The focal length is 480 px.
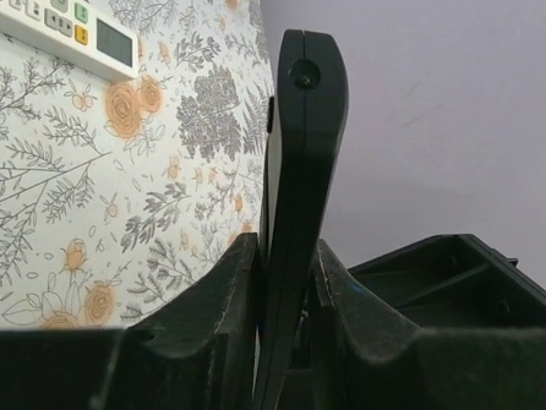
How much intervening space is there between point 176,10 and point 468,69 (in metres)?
0.426

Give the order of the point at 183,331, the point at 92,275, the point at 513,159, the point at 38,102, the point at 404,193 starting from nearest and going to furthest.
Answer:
1. the point at 183,331
2. the point at 38,102
3. the point at 92,275
4. the point at 513,159
5. the point at 404,193

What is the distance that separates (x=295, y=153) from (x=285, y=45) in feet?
0.078

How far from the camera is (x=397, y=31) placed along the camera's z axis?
0.673m

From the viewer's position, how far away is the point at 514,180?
0.689 m

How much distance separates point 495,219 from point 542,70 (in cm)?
22.4

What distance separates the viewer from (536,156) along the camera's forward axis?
670 millimetres

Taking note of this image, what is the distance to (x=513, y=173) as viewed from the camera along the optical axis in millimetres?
686

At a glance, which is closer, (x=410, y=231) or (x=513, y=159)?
(x=513, y=159)

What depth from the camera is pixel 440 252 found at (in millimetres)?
200

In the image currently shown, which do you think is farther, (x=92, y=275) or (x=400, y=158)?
(x=400, y=158)

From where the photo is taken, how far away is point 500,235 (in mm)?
719

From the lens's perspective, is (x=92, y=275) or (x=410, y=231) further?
(x=410, y=231)

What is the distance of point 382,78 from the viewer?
2.292 feet

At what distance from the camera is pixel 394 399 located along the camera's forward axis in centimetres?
4.0

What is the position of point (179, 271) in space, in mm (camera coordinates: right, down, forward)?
(-80, 56, 416)

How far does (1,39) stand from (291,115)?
245 mm

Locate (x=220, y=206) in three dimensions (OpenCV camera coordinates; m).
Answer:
(-0.054, 0.001, 0.503)

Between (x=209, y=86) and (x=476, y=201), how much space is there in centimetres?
44.8

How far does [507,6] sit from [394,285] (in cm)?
59.4

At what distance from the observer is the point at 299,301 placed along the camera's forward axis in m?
0.115

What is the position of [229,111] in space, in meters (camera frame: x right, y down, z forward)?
(-0.048, -0.104, 0.538)

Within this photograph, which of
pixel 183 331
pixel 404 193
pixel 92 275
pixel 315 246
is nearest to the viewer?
pixel 183 331
